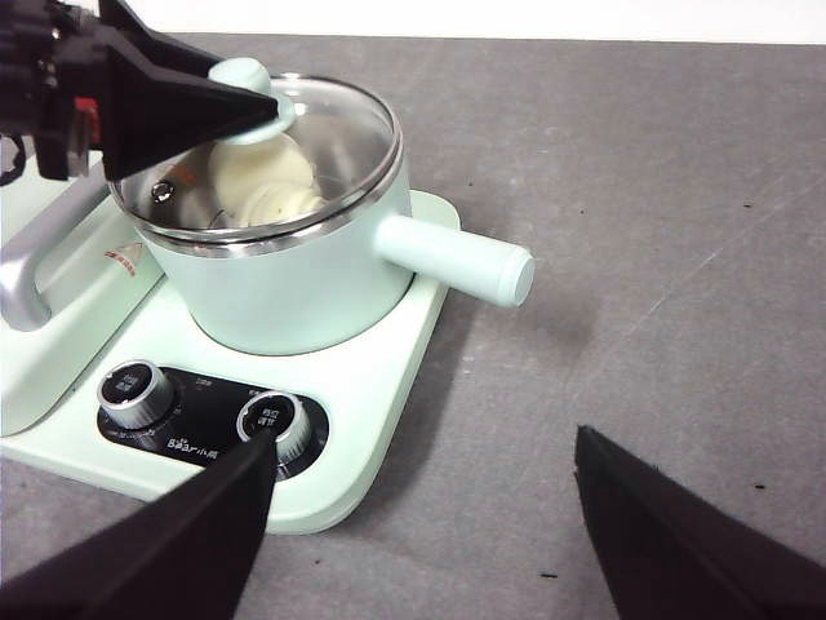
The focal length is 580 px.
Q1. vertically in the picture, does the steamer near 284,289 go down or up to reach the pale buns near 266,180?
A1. up

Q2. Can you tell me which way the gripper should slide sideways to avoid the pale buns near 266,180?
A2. right

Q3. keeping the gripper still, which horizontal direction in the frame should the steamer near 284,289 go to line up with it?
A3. right

